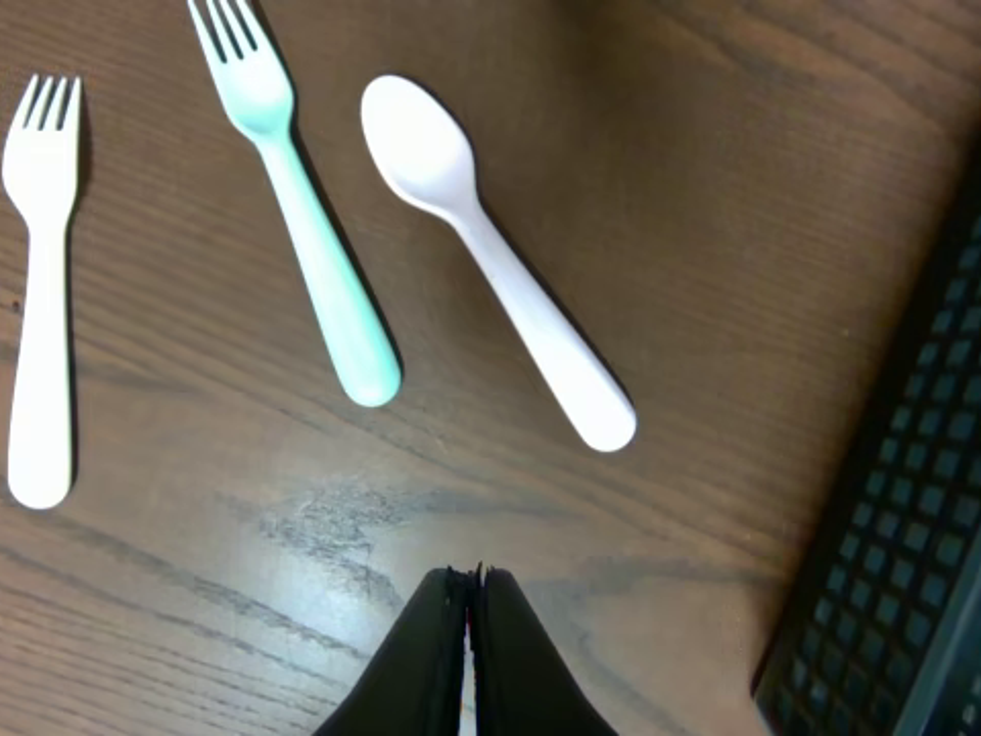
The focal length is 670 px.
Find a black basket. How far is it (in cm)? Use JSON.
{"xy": [943, 626], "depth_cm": 17.9}
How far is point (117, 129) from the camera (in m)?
0.247
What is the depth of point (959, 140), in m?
0.253
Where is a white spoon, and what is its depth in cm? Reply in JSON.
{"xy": [422, 152], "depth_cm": 24.6}
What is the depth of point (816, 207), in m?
0.252
